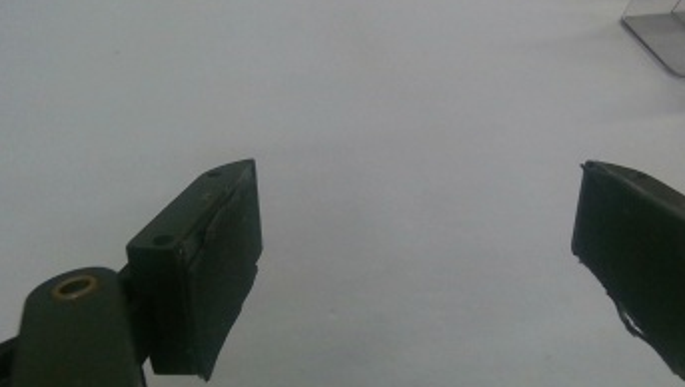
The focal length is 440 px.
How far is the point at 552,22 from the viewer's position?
253mm

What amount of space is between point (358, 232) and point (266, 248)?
0.113 feet

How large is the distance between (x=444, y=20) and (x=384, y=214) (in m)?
0.14

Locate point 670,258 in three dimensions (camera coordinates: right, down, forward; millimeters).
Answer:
(56, 11, 70)

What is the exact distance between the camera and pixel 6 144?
0.18 meters

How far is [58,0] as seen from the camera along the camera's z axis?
0.24 m

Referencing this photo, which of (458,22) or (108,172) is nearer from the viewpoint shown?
(108,172)

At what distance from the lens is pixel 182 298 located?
6.8 centimetres

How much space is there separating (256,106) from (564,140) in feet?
0.48

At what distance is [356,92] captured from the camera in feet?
0.69

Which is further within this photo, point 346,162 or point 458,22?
point 458,22

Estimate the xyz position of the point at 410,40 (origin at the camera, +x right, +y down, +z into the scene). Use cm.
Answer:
(3.8, -8.5, 23.6)

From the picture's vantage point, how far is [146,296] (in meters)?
0.07

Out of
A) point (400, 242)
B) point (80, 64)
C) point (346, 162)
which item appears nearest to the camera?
point (400, 242)

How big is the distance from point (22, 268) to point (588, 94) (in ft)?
0.84

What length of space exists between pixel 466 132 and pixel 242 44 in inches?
4.87

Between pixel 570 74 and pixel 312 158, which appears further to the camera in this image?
pixel 570 74

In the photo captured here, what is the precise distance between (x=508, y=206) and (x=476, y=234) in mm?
21

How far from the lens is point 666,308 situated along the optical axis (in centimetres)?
7.1

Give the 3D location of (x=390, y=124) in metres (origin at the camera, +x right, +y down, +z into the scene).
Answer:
(0.022, -0.032, 0.199)

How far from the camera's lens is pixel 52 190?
173 mm

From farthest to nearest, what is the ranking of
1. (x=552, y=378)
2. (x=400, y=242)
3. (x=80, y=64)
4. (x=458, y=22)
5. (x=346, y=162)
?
(x=458, y=22) > (x=80, y=64) > (x=346, y=162) > (x=400, y=242) > (x=552, y=378)

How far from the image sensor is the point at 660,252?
2.82 inches
